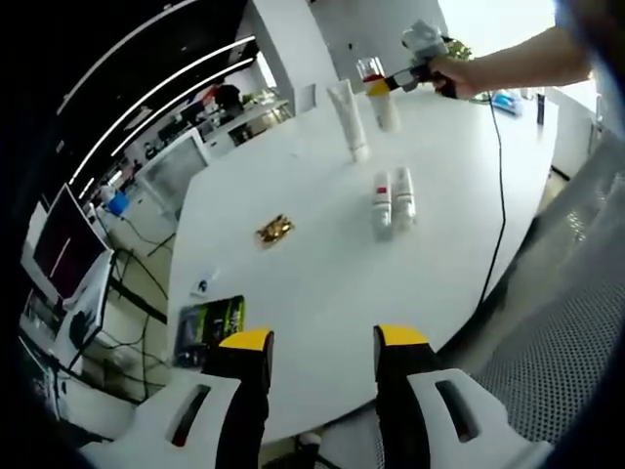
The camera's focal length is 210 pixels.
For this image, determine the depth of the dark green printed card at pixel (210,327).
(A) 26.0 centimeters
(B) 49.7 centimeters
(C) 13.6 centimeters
A

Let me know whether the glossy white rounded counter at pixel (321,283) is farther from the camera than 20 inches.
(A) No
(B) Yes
A

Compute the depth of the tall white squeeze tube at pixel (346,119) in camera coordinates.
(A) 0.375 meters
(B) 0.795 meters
A

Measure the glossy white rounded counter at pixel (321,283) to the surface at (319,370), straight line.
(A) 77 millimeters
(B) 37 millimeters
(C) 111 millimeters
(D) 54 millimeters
C

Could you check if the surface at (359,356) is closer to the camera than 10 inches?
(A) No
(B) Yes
B

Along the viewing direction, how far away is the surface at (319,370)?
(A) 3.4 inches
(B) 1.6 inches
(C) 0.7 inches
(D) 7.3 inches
D

